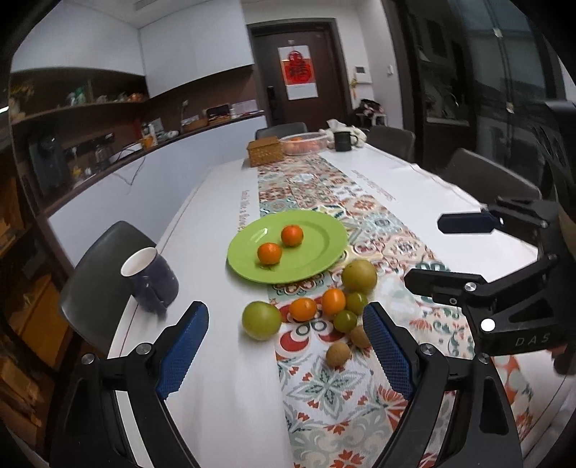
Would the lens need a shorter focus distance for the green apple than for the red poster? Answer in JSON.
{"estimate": "yes"}
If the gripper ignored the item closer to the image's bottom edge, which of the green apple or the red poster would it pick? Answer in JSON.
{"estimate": "the red poster"}
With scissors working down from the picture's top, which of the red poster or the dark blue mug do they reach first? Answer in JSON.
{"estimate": "the red poster"}
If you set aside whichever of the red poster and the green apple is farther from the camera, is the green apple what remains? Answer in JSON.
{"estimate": "yes"}
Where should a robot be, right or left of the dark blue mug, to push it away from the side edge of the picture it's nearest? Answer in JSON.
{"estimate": "left"}
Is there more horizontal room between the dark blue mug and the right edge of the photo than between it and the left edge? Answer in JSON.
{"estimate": "yes"}
